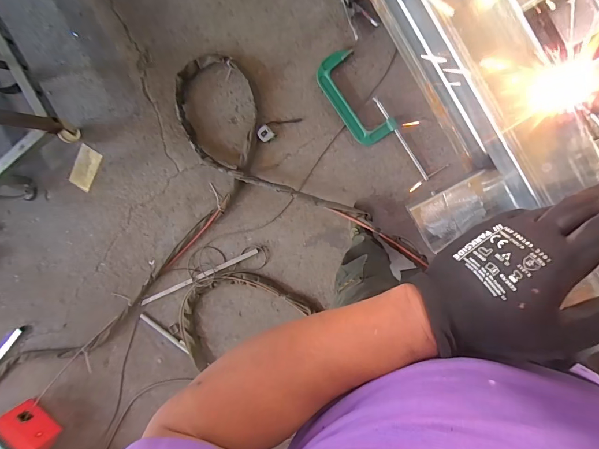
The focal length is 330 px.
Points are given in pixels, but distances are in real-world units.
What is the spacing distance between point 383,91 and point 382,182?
1.010 feet

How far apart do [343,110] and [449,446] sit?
110.9 centimetres

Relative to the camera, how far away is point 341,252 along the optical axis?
125.3 centimetres

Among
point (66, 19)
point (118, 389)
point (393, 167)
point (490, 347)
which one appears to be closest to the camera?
point (490, 347)

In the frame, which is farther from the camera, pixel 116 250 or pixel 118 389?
pixel 118 389

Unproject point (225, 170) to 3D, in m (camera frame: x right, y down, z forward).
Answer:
(-0.270, -0.196, 1.222)

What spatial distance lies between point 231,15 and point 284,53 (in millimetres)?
243

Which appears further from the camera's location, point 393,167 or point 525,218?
point 393,167

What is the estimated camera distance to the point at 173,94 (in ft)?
4.172

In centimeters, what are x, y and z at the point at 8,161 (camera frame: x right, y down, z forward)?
(-104.0, -22.5, 120.3)

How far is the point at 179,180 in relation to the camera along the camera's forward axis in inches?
51.42

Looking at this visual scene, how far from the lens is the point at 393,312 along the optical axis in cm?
27.2

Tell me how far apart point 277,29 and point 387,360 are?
47.66 inches

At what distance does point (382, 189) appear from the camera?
1180mm

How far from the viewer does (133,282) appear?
1389 mm

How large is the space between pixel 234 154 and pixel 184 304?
64.5 centimetres

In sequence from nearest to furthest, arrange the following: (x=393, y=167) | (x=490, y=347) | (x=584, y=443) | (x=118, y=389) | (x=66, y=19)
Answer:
(x=584, y=443) → (x=490, y=347) → (x=393, y=167) → (x=66, y=19) → (x=118, y=389)

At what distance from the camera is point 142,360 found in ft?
4.770

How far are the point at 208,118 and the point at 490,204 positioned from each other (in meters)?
1.108

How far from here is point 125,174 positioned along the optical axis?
52.50 inches

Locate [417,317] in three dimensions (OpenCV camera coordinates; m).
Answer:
(0.093, 0.073, 0.263)

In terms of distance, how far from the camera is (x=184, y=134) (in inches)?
50.36

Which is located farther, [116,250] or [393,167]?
[116,250]
